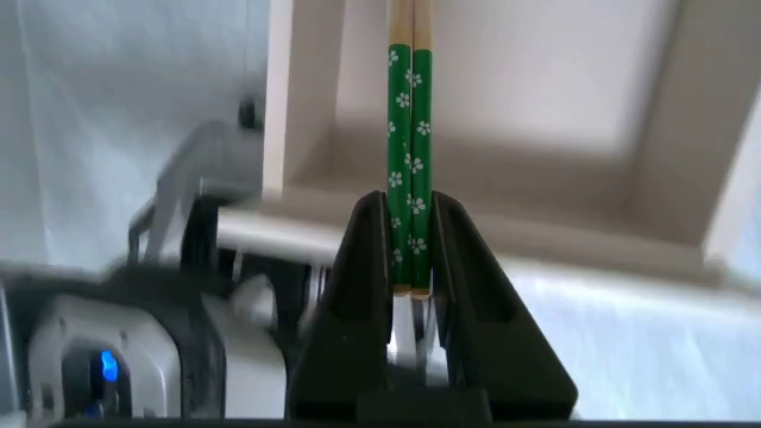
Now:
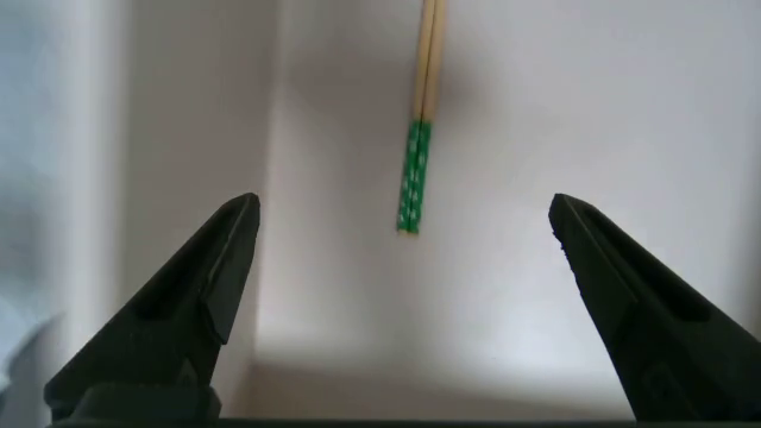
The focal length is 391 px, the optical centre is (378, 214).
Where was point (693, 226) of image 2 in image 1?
[624, 27]
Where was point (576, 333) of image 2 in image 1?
[543, 105]
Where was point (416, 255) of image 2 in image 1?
[442, 55]
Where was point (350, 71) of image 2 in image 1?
out of view
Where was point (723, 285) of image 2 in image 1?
[641, 68]
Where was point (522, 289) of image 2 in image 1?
[509, 76]
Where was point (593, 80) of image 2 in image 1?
out of view
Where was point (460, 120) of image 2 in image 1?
out of view
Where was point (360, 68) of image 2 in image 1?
out of view
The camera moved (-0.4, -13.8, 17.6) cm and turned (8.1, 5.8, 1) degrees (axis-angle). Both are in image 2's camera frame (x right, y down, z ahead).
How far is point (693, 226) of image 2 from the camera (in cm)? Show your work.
Match in image 1: (624, 27)
Lens distortion: small
Without the rotation = (624, 27) rotated by (-8.1, -5.8, -1) degrees = (558, 95)
Disparity in x = 558 − 693 = -135 px
Pixels from centre = 558 − 378 = 180 px
Depth = (focal length × move right − pixels from centre × move ahead) ÷ disparity = (391 × (-0.4) − 180 × 17.6) ÷ (-135) = (-156.4 − 3168) ÷ (-135) = -3324.4 ÷ (-135) = 24.6 cm
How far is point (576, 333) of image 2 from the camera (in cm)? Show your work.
Match in image 1: (543, 105)
Lens distortion: small
Without the rotation = (543, 105) rotated by (-8.1, -5.8, -1) degrees = (493, 163)
Disparity in y = 163 − 333 = -170 px
Pixels from centre = 163 − 214 = -51 px
Depth = (focal length × move down − pixels from centre × move ahead) ÷ disparity = (391 × (-13.8) − (-51) × 17.6) ÷ (-170) = (-5395.8 − (-897.6)) ÷ (-170) = -4498.2 ÷ (-170) = 26.5 cm
